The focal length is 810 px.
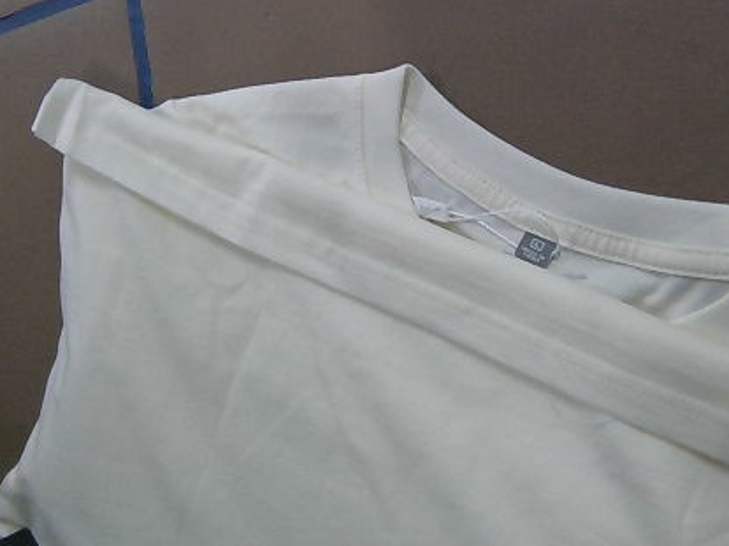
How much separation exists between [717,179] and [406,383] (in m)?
0.15

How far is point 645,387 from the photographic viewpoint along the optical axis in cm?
31.6

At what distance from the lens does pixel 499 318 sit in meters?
0.34

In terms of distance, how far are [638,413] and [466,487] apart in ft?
0.27

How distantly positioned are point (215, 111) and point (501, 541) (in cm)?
23.9

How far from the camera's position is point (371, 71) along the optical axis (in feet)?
1.19

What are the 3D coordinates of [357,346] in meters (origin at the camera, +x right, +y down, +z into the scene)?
(-0.003, 0.033, 0.373)

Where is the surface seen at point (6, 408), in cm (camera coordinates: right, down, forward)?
(-20.8, 7.8, 48.1)

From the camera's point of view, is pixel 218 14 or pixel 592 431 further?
pixel 218 14

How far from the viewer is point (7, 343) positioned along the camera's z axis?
477 mm

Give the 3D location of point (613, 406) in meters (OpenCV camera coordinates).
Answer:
(0.099, 0.053, 0.323)

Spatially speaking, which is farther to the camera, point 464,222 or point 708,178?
point 464,222

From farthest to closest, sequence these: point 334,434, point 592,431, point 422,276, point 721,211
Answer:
point 334,434 > point 422,276 > point 592,431 > point 721,211

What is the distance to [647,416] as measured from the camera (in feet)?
1.04

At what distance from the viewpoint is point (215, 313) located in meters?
0.41

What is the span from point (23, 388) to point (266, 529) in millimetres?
174

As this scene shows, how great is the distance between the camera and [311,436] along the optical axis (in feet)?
1.27

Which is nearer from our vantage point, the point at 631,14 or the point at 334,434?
the point at 631,14

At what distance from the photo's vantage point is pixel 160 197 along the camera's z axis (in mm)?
412

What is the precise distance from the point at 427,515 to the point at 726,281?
16.1 cm

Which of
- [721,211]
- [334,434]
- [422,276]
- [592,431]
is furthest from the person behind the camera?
[334,434]

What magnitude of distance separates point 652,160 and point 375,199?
0.393 feet

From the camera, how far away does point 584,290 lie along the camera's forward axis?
0.32m
